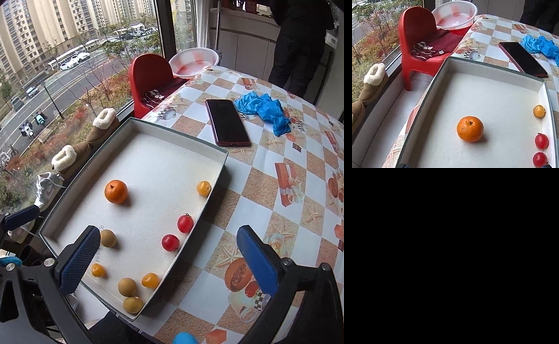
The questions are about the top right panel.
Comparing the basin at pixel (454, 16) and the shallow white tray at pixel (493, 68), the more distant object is the basin.
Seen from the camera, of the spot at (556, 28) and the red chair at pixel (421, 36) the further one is the spot at (556, 28).
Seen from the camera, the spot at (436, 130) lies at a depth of 224 mm.
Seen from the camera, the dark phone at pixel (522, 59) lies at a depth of 380 mm.
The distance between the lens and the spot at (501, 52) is 413 mm.
